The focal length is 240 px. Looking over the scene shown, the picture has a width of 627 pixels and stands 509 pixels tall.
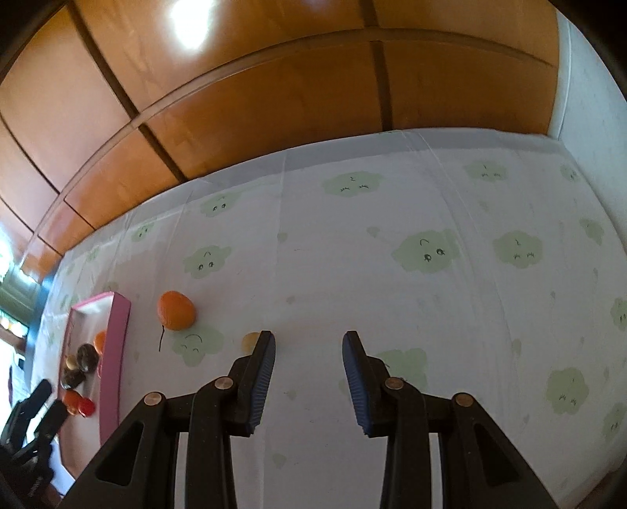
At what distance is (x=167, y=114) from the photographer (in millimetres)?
281

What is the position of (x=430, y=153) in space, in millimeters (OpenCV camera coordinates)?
(164, -160, 266)

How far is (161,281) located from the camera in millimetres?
274

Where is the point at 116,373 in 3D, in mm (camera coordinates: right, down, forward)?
(-240, 126, 208)

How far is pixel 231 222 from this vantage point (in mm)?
289

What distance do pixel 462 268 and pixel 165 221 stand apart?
0.413 m

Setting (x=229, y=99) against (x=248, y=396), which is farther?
(x=229, y=99)

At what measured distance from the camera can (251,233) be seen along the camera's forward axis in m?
0.269

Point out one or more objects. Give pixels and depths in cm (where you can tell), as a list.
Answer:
- loose orange (176, 310): 20.7 cm
- tan fruit (250, 342)
- white tablecloth (392, 195): 24.6 cm

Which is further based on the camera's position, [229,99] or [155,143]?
[155,143]

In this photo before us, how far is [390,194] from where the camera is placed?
0.247 meters

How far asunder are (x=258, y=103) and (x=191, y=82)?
0.114 m

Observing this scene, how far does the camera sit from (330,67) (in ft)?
0.798

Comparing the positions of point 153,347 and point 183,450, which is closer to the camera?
point 183,450

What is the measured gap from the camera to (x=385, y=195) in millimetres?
248

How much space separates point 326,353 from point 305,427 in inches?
2.46

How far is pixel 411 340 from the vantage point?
6.76 inches

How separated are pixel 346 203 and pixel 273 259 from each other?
10.1 cm
